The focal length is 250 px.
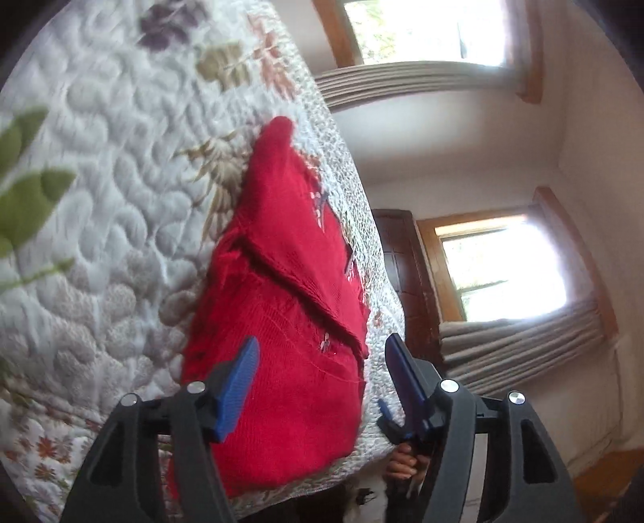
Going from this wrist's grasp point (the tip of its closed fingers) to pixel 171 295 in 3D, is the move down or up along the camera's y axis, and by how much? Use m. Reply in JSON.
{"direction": "up", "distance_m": 0.023}

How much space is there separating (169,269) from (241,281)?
0.06m

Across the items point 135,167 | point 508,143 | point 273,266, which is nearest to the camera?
point 135,167

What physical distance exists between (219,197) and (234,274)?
0.06 m

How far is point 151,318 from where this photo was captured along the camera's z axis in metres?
0.11

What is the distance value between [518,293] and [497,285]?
0.21m

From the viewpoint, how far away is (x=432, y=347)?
1.43 metres

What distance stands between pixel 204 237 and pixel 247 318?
0.231 ft

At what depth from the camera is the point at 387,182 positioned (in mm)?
2443

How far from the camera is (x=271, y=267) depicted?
20.8 centimetres

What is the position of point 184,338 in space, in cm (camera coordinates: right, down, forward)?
(-8.6, 4.0, 13.4)

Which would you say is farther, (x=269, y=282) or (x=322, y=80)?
(x=322, y=80)

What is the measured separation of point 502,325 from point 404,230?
3.668 ft

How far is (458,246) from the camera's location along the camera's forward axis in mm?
1993

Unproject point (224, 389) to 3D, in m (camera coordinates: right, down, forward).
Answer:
(-0.037, 0.043, 0.081)

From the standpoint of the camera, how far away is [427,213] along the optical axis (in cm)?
210.6

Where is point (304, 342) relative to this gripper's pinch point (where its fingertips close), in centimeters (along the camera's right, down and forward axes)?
(-1.9, 4.1, 13.9)

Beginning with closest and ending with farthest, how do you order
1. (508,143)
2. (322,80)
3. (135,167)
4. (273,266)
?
(135,167) < (273,266) < (322,80) < (508,143)

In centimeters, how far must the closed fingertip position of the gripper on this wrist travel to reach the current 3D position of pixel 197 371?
8.1

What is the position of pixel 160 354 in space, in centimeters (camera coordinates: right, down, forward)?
(-9.4, 4.7, 11.6)

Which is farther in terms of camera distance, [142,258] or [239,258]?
[239,258]

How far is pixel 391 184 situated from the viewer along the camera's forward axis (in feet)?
7.99

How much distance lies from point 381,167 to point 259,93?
2.34 metres

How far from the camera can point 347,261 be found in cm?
49.6

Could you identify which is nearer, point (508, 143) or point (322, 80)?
point (322, 80)

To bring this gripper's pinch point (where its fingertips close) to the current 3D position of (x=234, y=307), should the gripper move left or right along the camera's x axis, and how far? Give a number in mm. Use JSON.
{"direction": "left", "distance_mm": 63}

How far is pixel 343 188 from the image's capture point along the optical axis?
1.772ft
